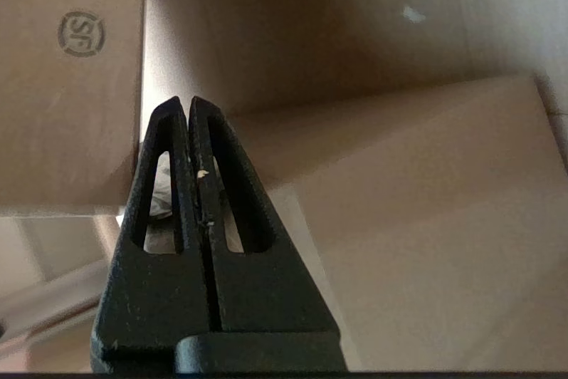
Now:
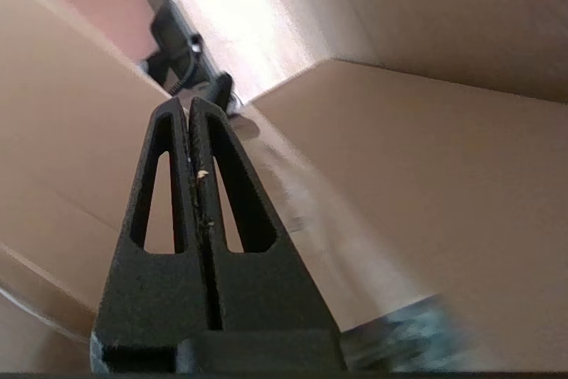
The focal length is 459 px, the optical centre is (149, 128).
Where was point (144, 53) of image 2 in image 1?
hidden
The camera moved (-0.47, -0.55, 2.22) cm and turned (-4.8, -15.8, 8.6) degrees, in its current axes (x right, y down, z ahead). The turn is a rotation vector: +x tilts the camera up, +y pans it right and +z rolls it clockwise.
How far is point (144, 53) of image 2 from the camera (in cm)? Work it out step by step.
Match in image 1: hidden, so can't triangulate
Depth by eye ≈ 146.0 cm
